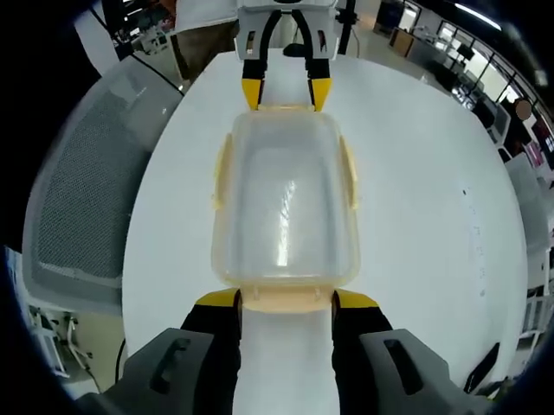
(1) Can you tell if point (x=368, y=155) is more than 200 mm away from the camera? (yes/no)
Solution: Yes
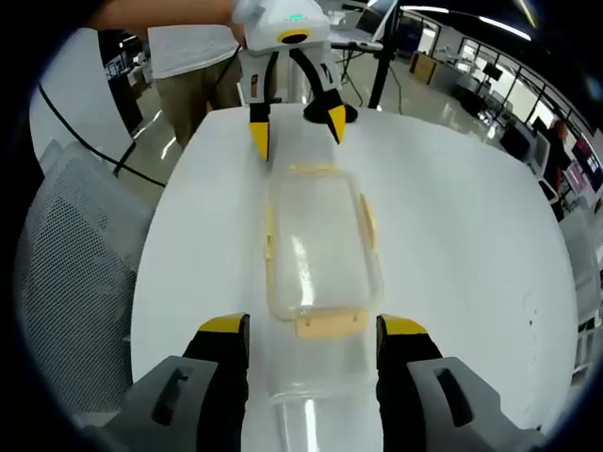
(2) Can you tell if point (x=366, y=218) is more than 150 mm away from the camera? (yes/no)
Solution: Yes
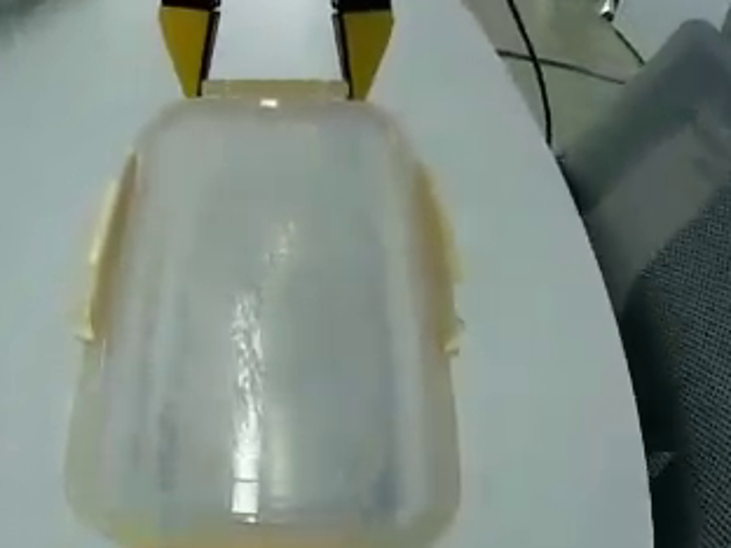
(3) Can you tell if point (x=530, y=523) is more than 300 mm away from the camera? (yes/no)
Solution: No
